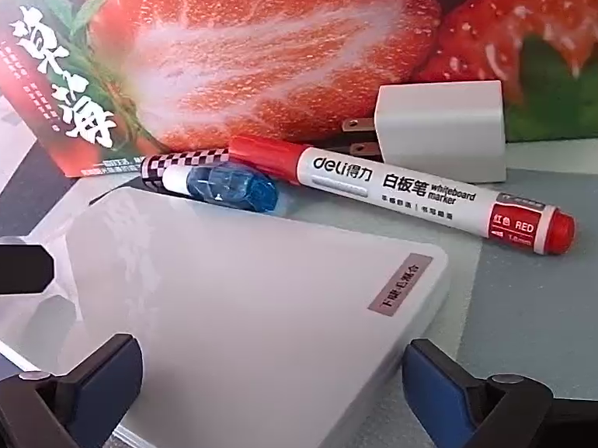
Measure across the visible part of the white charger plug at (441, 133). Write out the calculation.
Real size ≈ 4.6 cm
Endpoints: (376, 137), (504, 131)
Size in pixels = √((504 − 376)² + (137 − 131)²) = 128 px
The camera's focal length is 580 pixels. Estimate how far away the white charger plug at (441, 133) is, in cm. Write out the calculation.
Distance from the camera = focal length × real size / size in pixels = 580 × 4.6 / 128 = 20.8 cm
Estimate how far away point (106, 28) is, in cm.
24.0
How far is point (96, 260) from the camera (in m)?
0.206
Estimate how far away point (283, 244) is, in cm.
18.5
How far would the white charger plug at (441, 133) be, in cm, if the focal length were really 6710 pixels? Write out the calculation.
Distance from the camera = focal length × real size / size in pixels = 6710 × 4.6 / 128 = 241.1 cm
